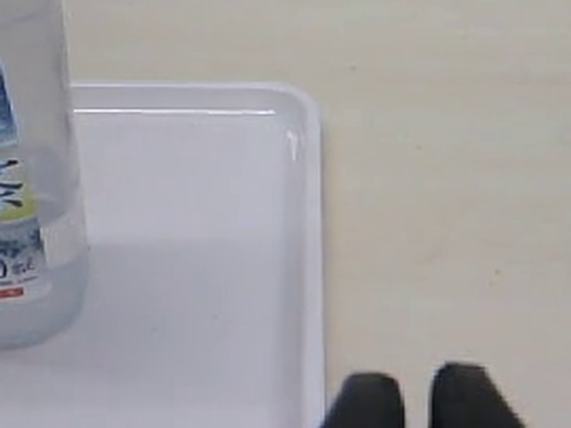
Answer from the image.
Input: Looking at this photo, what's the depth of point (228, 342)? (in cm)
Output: 39.5
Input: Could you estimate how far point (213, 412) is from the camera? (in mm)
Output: 368
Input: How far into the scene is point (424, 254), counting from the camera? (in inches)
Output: 17.3
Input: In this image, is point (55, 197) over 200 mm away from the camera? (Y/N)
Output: Y
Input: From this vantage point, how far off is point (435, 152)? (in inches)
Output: 19.8
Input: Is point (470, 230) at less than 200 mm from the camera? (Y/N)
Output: N
